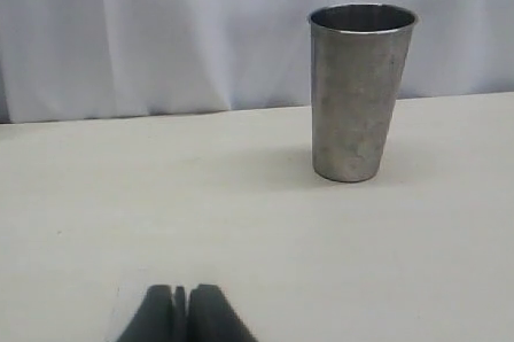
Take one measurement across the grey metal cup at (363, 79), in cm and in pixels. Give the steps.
Actual size ≈ 15.6 cm
Edge pixels: (363, 5), (363, 179)
Size in pixels = 179 − 5 = 174 px
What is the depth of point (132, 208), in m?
0.52
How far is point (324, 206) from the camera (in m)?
0.50
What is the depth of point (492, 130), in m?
0.60
